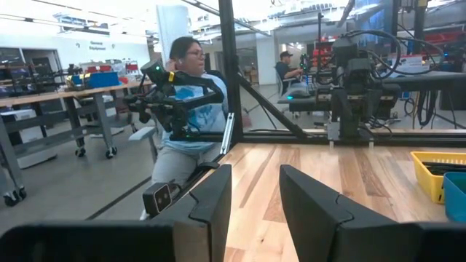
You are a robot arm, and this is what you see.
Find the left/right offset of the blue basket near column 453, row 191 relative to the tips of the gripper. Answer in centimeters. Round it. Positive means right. +30
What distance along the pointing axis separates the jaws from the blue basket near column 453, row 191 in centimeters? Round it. 19
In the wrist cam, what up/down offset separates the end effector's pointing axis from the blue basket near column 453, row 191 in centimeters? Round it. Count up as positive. -14
